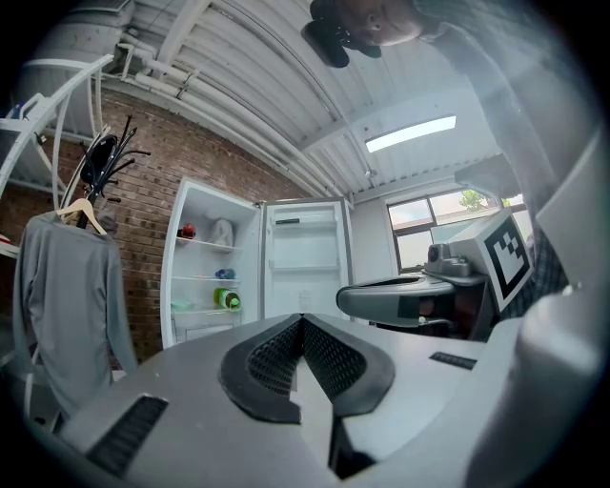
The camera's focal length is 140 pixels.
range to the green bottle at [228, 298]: 73.1 centimetres.
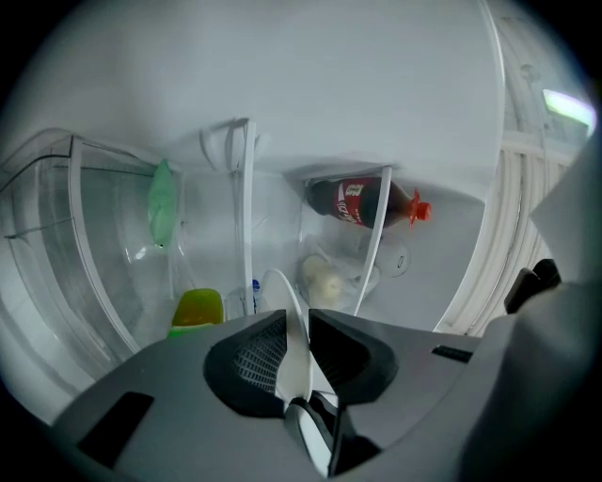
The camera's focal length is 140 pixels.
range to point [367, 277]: 23.3 centimetres.
